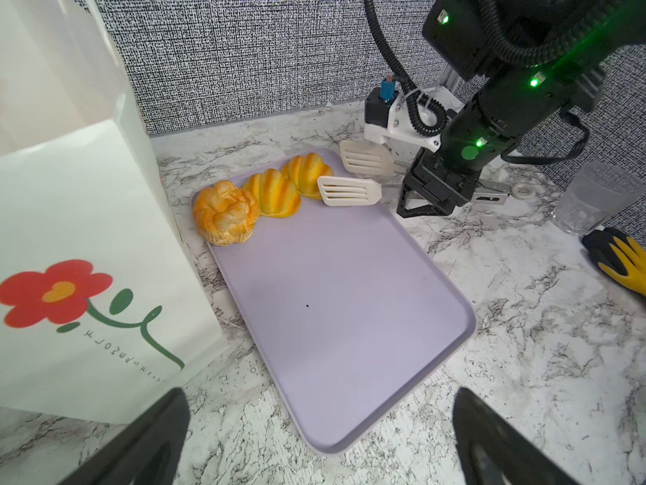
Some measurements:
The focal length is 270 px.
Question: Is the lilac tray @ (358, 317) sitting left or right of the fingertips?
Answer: right

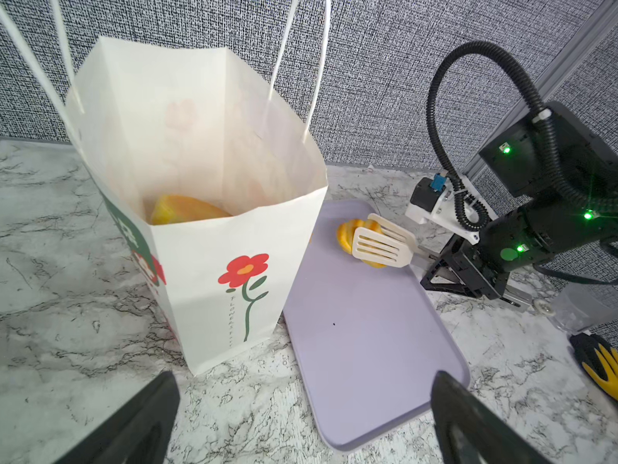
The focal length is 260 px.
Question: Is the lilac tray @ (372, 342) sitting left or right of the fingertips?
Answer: right

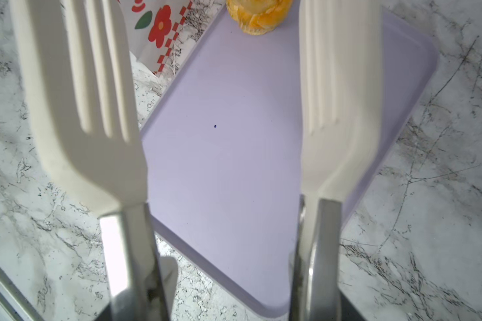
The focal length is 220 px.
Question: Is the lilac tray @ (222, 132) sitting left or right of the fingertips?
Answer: left

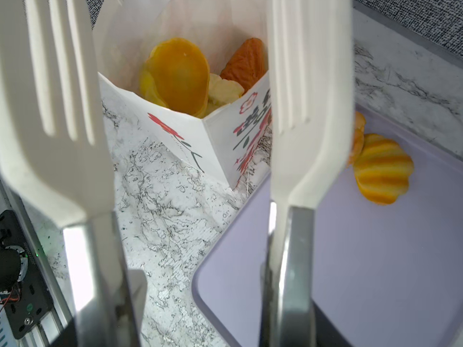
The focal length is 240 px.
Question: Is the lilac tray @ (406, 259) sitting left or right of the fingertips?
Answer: right

